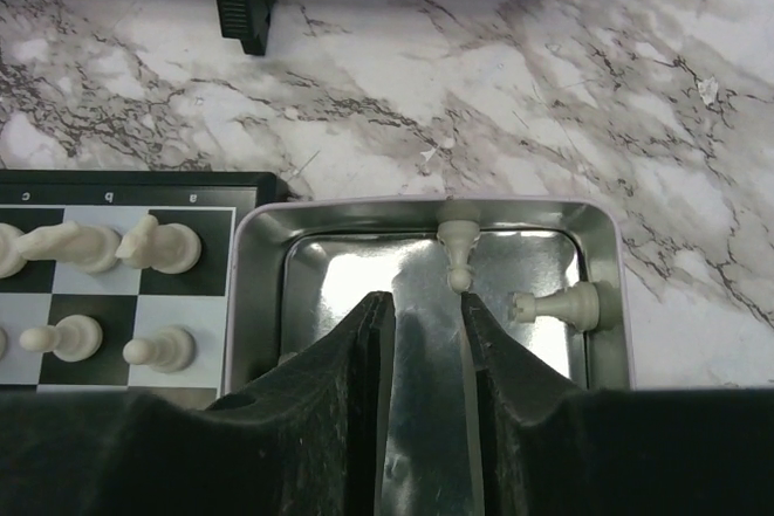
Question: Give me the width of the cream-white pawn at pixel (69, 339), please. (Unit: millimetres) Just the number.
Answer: 13

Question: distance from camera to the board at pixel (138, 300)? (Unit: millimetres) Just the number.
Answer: 180

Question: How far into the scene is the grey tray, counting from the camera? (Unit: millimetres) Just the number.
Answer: 197

